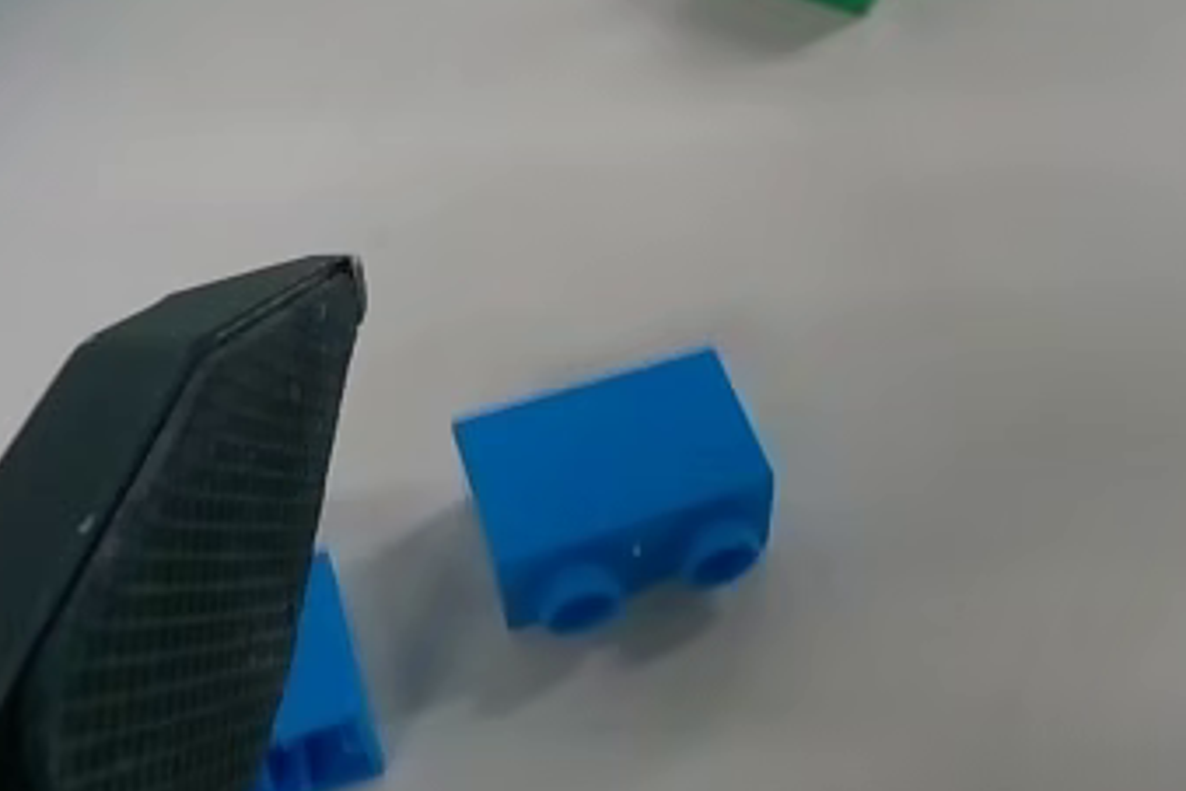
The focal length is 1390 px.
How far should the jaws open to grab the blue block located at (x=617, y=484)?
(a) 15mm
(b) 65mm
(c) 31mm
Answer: (c)
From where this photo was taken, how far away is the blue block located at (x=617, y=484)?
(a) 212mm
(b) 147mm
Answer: (b)
